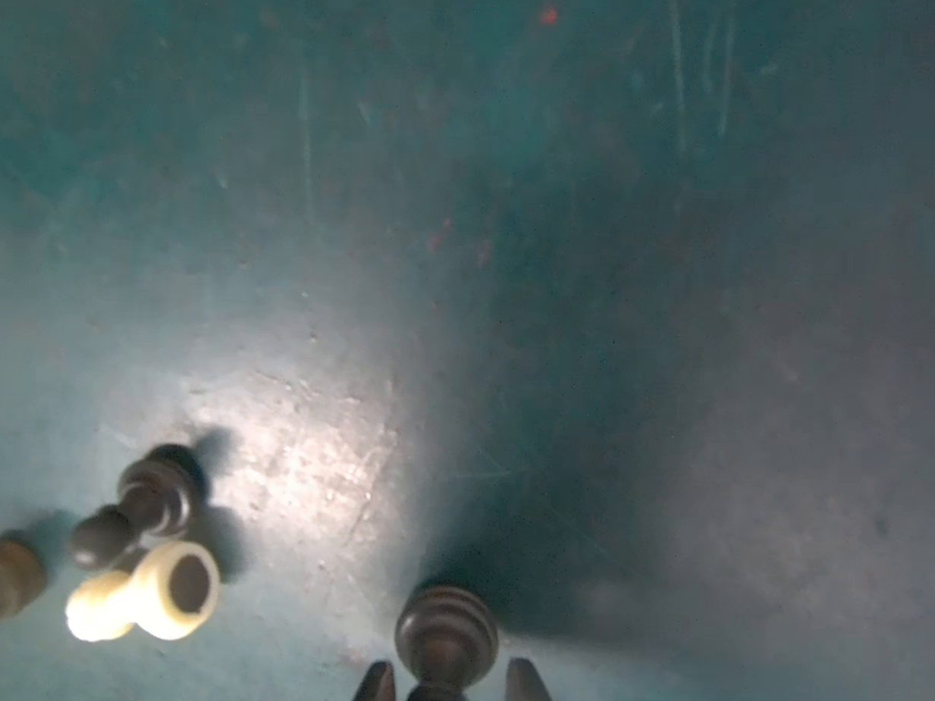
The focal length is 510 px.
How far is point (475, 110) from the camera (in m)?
0.087
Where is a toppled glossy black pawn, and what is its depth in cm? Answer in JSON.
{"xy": [448, 643], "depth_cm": 9.8}
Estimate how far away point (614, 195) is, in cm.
8.8
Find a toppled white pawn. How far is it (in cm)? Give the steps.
Position in the image: (164, 598)
Edge pixels: (77, 636), (217, 569)
Apparent size = √((217 - 77)² + (636 - 569)²) = 155 px
Physical size ≈ 3.1 cm
Depth = focal length · physical size / apparent size = 510 · 3.1 / 155 = 10.2 cm
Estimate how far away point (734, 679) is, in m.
0.110
